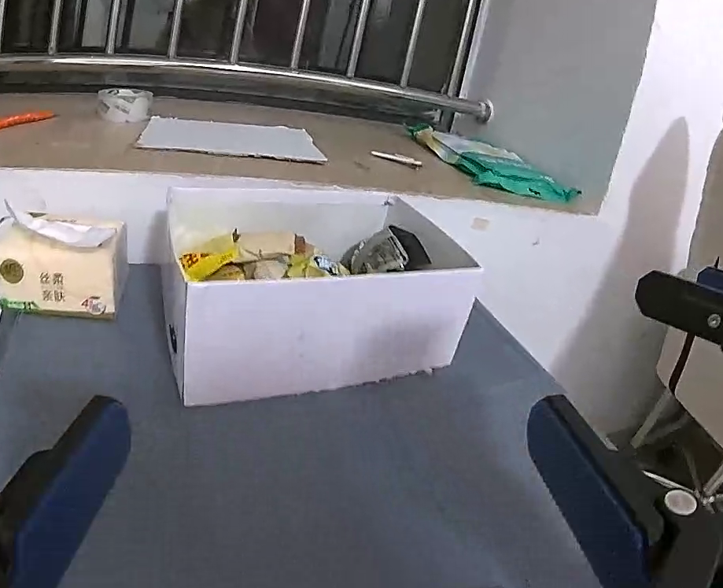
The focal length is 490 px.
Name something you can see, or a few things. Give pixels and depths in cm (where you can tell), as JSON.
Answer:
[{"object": "tissue pack", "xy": [59, 273], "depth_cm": 39.4}, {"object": "green bag", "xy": [499, 171], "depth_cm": 75.9}, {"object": "window sill", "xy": [201, 159]}, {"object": "grey tabletop", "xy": [311, 509], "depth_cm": 31.8}, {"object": "white box", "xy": [319, 324], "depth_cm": 38.9}, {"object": "tape roll", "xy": [123, 105], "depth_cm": 66.7}]

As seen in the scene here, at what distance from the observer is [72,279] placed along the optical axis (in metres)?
0.40

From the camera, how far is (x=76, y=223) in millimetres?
423

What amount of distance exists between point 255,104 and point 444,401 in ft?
2.74

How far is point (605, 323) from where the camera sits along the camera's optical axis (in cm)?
98.3

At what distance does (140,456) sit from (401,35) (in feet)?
3.25

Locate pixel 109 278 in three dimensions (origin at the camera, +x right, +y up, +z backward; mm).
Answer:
(-238, 12, -414)

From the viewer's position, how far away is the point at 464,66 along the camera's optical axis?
112.1 centimetres

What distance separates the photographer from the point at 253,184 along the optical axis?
0.55 meters

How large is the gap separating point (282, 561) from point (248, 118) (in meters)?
0.78

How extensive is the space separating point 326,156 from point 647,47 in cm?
59.6

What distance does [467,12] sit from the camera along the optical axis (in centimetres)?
102.7

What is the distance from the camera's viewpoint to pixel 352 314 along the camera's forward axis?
40.0 centimetres

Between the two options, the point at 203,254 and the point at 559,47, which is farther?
the point at 559,47

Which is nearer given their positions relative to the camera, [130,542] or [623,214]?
[130,542]

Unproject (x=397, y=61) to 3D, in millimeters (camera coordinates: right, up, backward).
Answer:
(87, 522, -998)

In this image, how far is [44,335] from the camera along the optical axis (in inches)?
15.33

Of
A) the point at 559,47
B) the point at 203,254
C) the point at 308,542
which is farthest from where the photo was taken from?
the point at 559,47
